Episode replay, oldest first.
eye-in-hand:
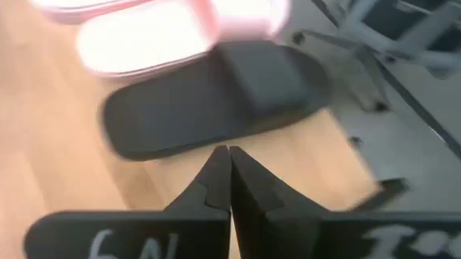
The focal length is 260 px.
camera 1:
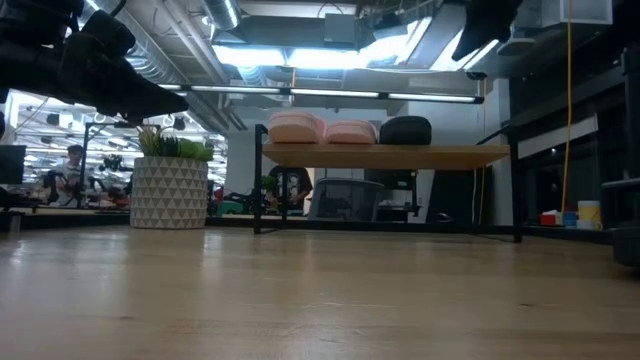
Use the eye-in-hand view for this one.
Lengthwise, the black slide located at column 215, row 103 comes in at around 9.0 inches.
